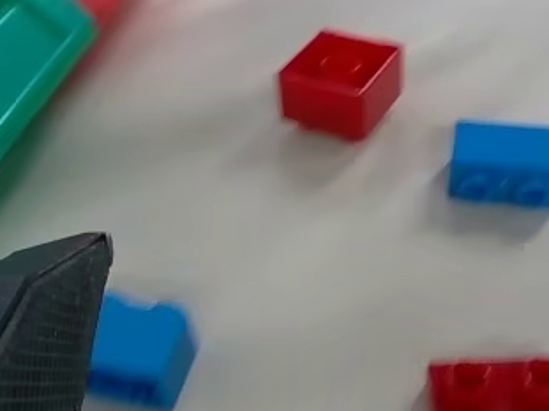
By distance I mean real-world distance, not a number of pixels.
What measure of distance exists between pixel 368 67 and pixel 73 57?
0.338 ft

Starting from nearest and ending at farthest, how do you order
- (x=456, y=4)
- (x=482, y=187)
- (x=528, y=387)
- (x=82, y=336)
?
(x=82, y=336) < (x=528, y=387) < (x=482, y=187) < (x=456, y=4)

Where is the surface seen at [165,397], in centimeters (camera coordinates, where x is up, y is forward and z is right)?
(-4.6, 16.5, -2.6)

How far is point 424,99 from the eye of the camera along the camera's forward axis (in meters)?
0.244

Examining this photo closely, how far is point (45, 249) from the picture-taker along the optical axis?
8.9 cm

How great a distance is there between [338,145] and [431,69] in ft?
0.175

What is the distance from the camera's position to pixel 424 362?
6.50 inches

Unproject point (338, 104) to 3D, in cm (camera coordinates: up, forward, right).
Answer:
(3.3, 22.9, 2.1)

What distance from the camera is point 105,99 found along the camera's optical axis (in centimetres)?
26.9

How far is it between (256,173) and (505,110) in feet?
0.286

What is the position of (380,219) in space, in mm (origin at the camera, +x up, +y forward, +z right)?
(-4, 205, 31)

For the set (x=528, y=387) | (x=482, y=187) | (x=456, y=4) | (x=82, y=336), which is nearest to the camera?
(x=82, y=336)

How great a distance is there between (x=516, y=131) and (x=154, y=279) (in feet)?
0.380

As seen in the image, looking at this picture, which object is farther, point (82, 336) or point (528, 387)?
point (528, 387)

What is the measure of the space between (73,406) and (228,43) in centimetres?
22.3

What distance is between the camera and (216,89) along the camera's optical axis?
0.265 metres

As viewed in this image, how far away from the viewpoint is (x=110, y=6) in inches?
10.63

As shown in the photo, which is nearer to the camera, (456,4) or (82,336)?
(82,336)

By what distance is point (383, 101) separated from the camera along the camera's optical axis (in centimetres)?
23.6

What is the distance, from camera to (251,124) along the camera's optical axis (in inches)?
9.70

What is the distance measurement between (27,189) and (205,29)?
0.356 ft

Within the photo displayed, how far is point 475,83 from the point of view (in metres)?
0.247
